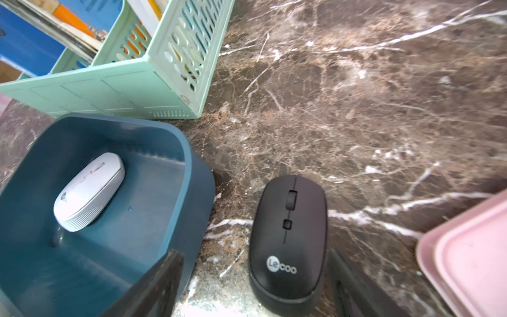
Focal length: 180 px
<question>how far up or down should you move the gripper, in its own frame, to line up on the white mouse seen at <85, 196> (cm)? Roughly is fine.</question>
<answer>down by 5</answer>
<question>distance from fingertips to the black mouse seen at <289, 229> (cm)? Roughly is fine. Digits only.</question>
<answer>5</answer>
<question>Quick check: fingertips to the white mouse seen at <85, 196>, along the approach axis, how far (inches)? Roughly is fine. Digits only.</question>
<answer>4</answer>
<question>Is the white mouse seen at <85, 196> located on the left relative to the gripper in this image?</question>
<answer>Yes.</answer>
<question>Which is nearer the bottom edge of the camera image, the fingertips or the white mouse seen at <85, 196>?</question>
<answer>The fingertips.</answer>
